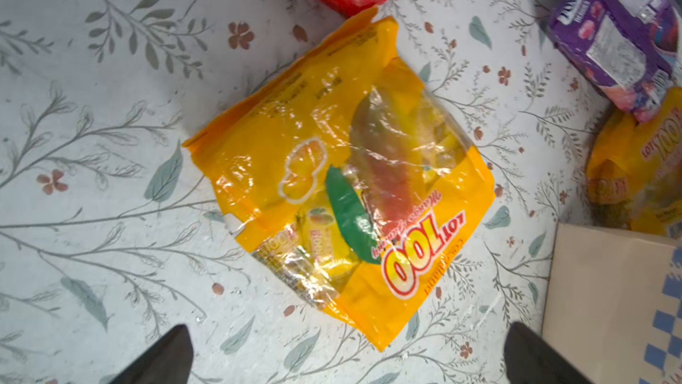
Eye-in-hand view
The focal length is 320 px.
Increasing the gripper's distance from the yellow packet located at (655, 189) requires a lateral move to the left.
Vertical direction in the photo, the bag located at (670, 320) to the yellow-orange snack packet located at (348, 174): up.
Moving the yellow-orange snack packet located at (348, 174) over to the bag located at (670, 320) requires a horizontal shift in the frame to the right.
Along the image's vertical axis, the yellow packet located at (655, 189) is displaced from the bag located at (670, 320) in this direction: up.
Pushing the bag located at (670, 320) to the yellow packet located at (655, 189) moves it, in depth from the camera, farther
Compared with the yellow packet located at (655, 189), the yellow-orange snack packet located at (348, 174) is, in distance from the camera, closer.
